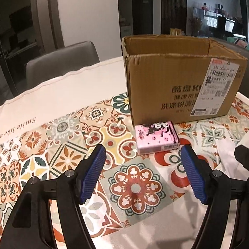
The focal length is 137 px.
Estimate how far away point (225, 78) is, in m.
0.214
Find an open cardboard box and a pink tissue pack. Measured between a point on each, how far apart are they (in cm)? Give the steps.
Open cardboard box: pixel (180, 80), depth ≈ 20.4 cm
Pink tissue pack: pixel (157, 139), depth ≈ 22.0 cm
Gap in the image plane ≈ 10.0 cm
Depth gap = 22.0 − 20.4 = 1.6 cm
Total distance = √(gap in the image plane² + depth gap²) = √(10.0² + 1.6²) = 10.1 cm
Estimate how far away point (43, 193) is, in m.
0.056
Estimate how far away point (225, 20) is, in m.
2.527
